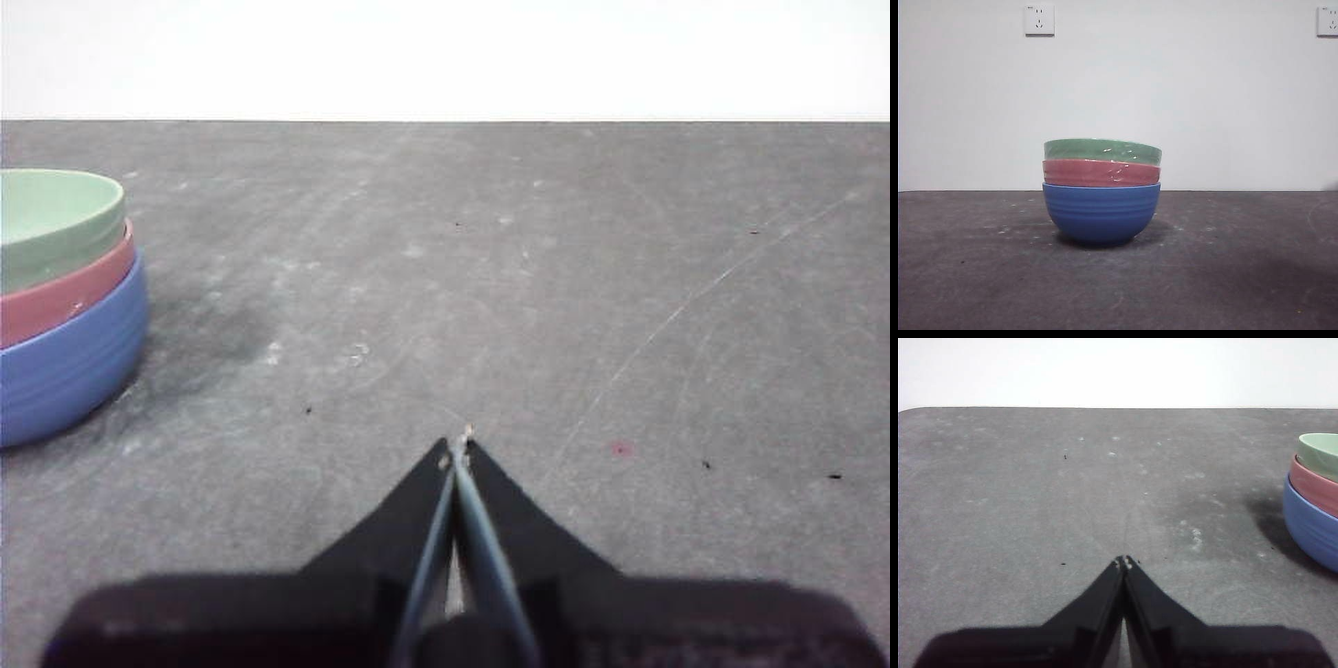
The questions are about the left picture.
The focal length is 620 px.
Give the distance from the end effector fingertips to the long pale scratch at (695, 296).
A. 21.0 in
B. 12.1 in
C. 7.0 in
B
